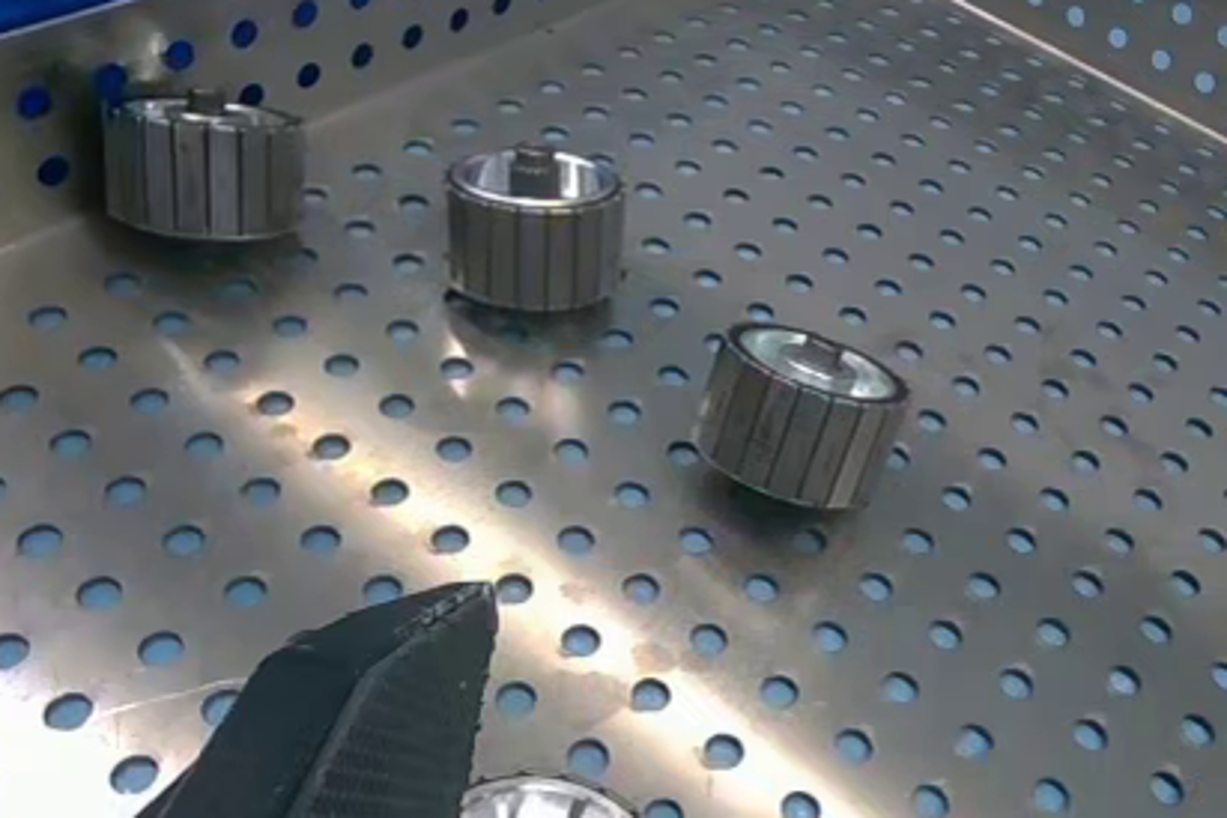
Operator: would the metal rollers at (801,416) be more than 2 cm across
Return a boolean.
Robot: true
